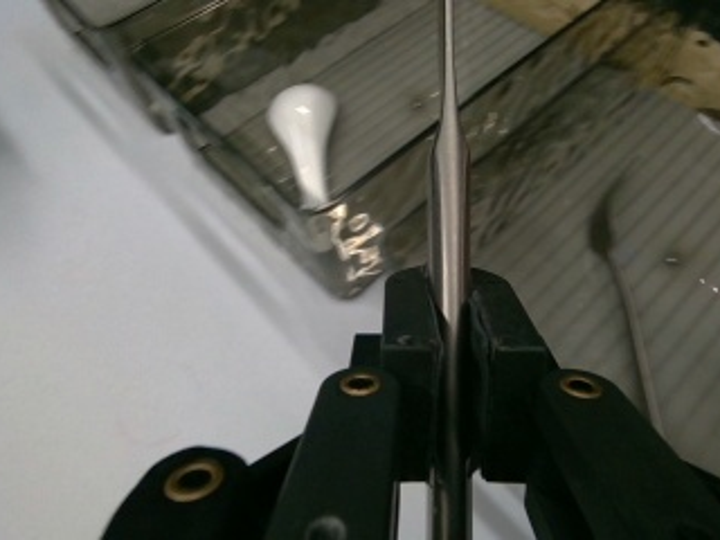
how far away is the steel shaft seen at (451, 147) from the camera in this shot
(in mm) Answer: Around 98 millimeters
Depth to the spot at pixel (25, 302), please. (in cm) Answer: Around 27.6 centimeters
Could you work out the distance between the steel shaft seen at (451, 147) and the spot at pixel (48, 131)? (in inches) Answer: Around 13.6 inches
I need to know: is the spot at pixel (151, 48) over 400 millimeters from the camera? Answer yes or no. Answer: No
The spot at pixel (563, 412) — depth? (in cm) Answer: Around 6.1 centimeters
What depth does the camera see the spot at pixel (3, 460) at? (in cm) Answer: Around 23.3 centimeters
